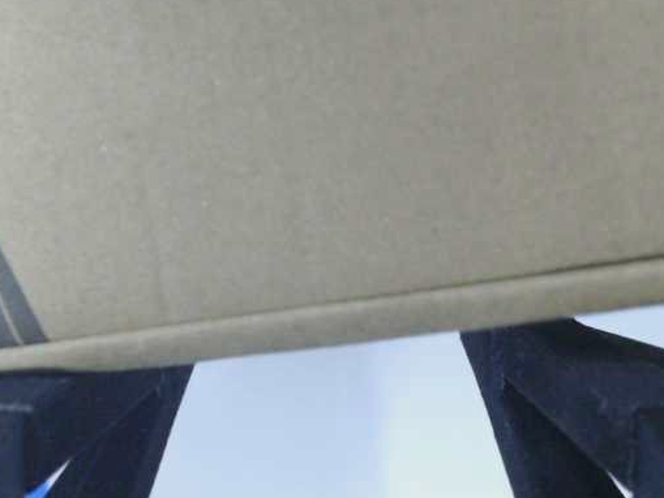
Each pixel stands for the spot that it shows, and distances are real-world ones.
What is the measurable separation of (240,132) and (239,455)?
0.256 meters

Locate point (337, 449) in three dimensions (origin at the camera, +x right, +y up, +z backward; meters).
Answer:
(0.002, -0.079, -0.335)

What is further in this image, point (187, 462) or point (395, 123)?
point (187, 462)

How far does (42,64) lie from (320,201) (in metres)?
0.034

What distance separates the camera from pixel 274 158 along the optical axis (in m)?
0.094

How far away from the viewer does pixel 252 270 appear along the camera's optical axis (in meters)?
0.099

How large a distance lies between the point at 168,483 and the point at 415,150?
268 mm

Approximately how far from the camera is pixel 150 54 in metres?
0.091

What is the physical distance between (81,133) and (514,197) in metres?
0.049

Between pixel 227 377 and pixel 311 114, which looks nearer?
pixel 311 114

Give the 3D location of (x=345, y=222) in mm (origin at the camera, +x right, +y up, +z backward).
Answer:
(1, 3, -96)

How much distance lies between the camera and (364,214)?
96mm

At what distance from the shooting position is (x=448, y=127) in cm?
9.2

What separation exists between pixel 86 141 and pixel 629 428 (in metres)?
0.067

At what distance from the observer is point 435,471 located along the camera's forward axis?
340 millimetres

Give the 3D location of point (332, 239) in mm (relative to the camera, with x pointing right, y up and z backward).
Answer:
(0, 1, -97)

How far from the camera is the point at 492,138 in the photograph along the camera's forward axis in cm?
9.3

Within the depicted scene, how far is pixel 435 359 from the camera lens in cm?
33.4

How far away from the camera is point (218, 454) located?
1.083 ft
